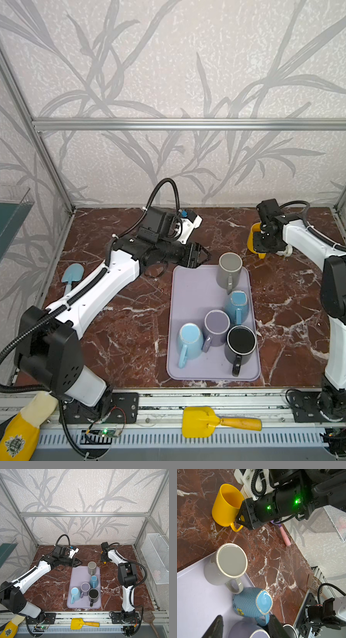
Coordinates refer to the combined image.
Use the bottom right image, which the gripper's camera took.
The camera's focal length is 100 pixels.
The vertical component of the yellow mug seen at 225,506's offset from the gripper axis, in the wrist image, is 3.4 inches up.
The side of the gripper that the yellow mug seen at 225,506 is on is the left.
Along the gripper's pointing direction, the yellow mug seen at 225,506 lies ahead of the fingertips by 10.6 inches.
